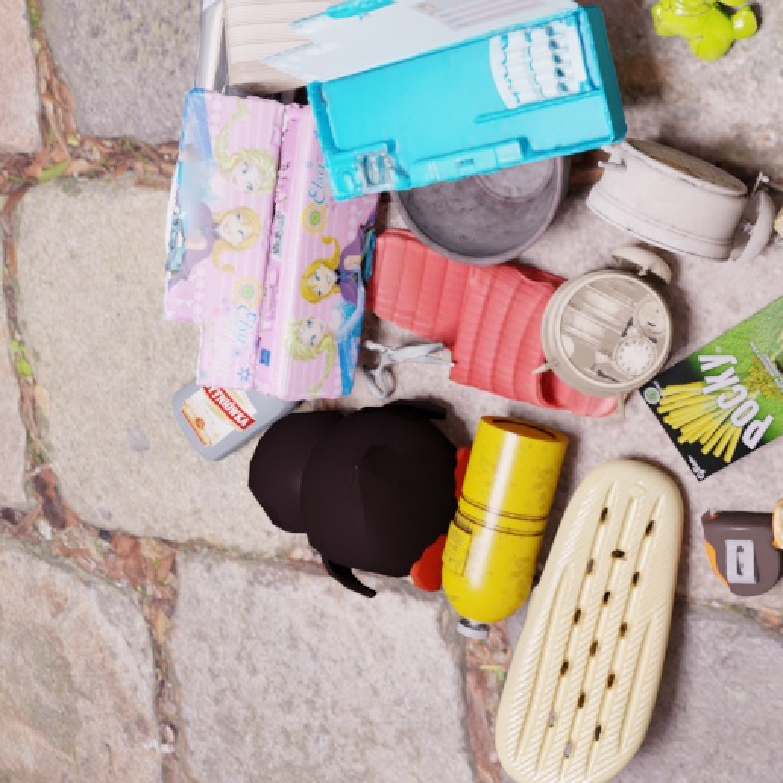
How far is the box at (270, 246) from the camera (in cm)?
105.3
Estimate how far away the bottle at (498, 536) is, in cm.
105.9
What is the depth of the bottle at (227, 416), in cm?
118.4
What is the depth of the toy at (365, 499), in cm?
110.6
